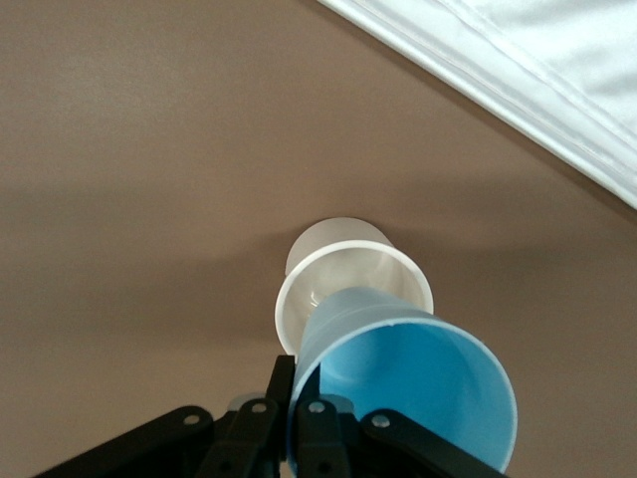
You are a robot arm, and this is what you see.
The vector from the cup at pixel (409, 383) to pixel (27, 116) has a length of 30.7 centimeters.
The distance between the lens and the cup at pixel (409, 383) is 18.7 centimeters.
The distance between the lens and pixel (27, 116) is 26.9 centimeters.
